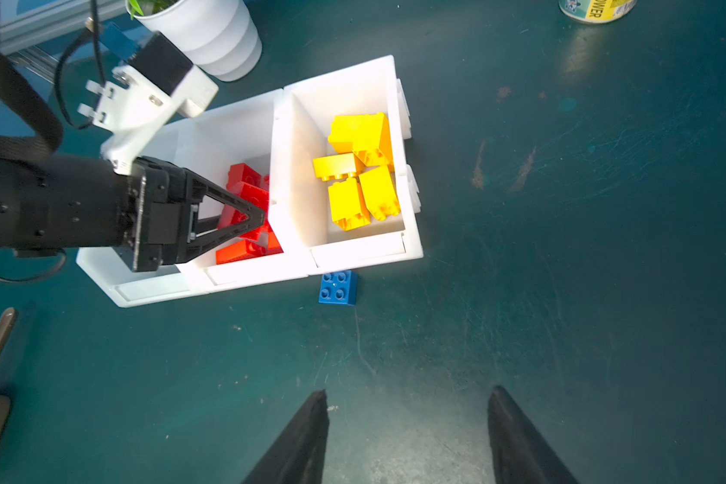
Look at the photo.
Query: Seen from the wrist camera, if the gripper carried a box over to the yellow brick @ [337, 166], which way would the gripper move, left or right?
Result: left
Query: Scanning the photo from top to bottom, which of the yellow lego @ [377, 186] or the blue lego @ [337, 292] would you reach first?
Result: the yellow lego
